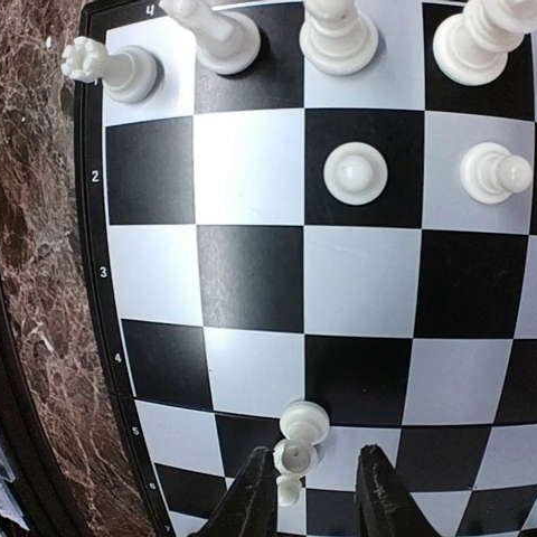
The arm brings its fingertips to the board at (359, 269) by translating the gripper 12 mm right, 43 mm up and 32 mm forward.
